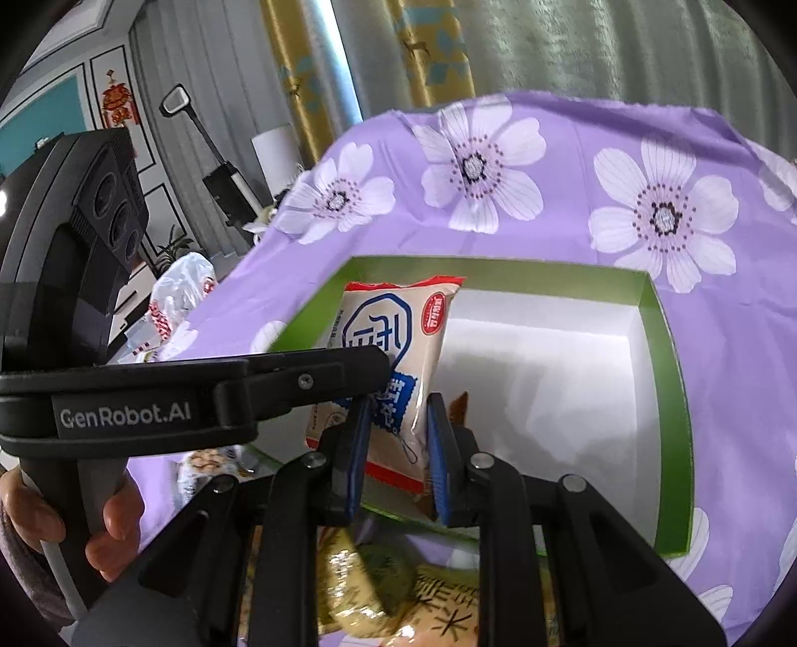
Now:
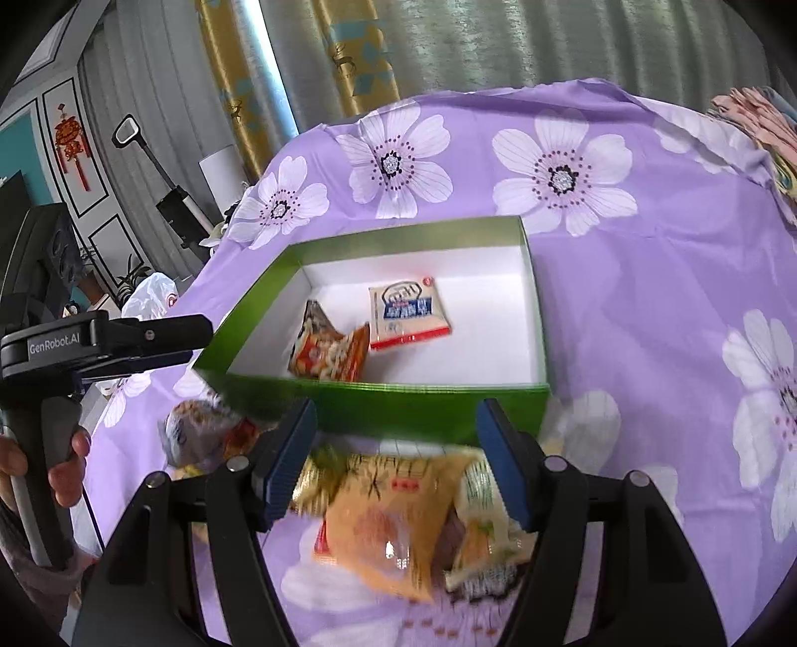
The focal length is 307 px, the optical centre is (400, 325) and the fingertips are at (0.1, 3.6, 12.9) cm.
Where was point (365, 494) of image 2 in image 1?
[439, 631]
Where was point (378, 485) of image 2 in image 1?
[456, 624]
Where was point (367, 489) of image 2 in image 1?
[442, 626]
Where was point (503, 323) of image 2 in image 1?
[604, 398]
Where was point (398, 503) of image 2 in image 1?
out of view
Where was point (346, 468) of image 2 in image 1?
[414, 594]
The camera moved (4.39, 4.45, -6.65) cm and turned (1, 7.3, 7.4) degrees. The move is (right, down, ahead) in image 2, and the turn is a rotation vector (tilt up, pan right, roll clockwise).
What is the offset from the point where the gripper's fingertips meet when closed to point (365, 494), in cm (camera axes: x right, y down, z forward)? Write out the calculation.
Same point in image 1: (439, 631)
Lens distortion: too large to triangulate
Estimated depth ≈ 15.2 cm
Right of the camera ≈ -1.9 cm
Down from the camera ≈ 9.5 cm
From the fingertips = (right, down, depth) - fingertips = (-1.9, 9.5, 15.2) - (0.1, 3.6, 12.9) = (-2.0, 5.9, 2.3) cm
Would the fingertips close on that exact spot? no
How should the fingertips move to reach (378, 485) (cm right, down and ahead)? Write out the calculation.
Same point in image 1: (456, 624)
Lens distortion: too large to triangulate
Estimated depth ≈ 15.3 cm
Right of the camera ≈ -1.2 cm
Down from the camera ≈ 8.9 cm
From the fingertips = (right, down, depth) - fingertips = (-1.2, 8.9, 15.3) - (0.1, 3.6, 12.9) = (-1.3, 5.3, 2.4) cm
Would the fingertips close on that exact spot? no
